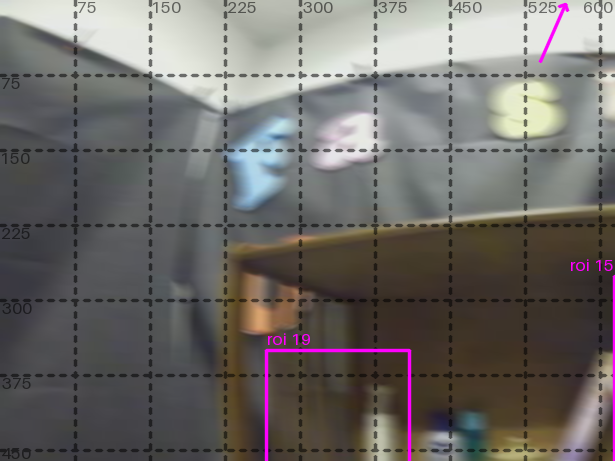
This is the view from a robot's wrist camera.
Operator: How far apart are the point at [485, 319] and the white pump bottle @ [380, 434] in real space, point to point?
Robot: 0.290 metres.
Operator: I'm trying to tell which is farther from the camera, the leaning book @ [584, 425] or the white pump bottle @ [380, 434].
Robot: The white pump bottle.
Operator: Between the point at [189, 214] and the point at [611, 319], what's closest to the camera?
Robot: The point at [611, 319].
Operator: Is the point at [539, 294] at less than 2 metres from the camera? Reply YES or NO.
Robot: YES.
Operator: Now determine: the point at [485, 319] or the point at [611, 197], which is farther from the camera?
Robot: The point at [611, 197].
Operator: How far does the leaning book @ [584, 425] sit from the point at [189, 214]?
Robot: 1.471 metres.
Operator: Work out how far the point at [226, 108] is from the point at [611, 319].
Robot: 1.823 metres.
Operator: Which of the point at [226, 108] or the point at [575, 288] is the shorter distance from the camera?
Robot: The point at [575, 288].
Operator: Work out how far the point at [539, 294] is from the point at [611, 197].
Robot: 0.558 metres.
